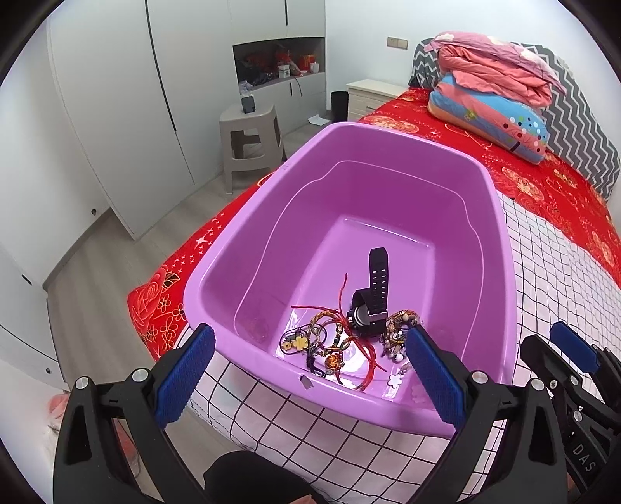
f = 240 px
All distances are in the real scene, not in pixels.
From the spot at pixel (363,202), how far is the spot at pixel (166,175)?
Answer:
Approximately 123.9 cm.
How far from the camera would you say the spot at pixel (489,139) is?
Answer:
Approximately 76.0 cm.
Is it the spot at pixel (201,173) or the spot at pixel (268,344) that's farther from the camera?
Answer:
The spot at pixel (201,173).
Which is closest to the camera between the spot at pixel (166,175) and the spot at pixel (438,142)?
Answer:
The spot at pixel (438,142).
